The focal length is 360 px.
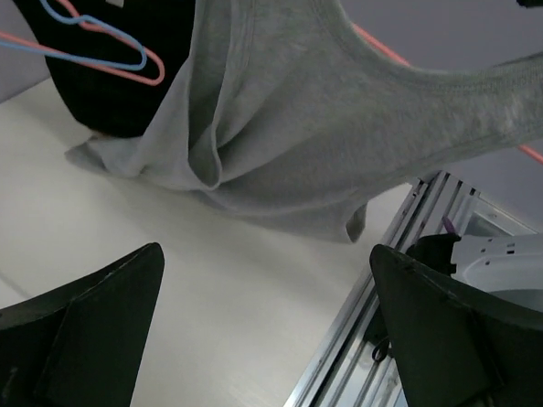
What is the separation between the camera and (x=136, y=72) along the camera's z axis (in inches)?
18.07

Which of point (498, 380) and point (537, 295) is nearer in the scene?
point (498, 380)

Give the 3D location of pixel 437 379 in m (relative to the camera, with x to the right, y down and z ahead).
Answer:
(0.045, 0.047, 0.094)

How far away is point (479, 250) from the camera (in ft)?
1.40

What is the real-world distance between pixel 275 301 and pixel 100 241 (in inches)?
11.11

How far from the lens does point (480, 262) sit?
41.5cm

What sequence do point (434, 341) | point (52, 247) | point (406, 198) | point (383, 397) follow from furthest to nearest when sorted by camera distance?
point (406, 198)
point (52, 247)
point (383, 397)
point (434, 341)

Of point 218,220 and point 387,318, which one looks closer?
point 387,318

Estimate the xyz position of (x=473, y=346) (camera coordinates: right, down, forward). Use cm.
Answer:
(4.5, 3.2, 7.7)

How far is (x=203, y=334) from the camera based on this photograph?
0.49m

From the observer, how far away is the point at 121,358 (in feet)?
0.36

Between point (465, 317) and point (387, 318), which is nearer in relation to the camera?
point (465, 317)

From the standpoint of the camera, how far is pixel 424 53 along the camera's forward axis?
61.6cm

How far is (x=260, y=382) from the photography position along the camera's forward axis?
1.554 ft

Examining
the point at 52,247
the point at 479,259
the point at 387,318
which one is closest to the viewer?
the point at 387,318

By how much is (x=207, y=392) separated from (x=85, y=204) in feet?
1.13

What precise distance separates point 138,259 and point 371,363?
482 millimetres

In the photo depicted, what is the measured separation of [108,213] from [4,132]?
253 millimetres

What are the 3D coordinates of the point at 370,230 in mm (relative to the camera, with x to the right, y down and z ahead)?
(178, 49, 638)

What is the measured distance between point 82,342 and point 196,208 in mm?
521

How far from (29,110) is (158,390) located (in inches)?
21.57

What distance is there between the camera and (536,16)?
49.9 cm

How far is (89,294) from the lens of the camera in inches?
3.64
